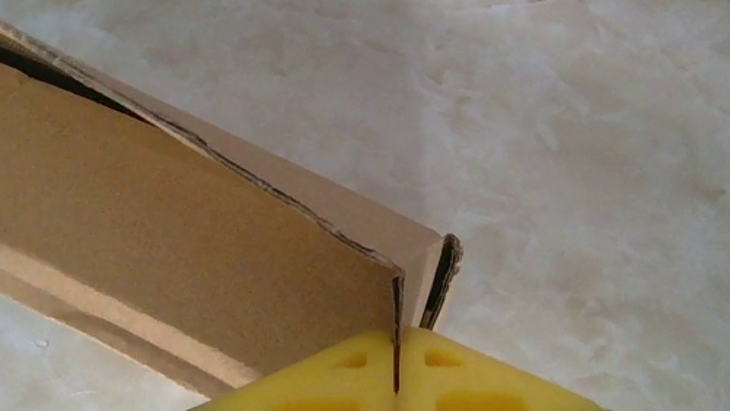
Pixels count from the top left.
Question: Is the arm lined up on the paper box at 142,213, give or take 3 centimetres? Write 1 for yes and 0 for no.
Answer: 0

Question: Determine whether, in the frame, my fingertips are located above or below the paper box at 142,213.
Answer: below

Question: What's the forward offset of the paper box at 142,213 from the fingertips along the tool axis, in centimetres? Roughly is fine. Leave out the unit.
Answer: 4

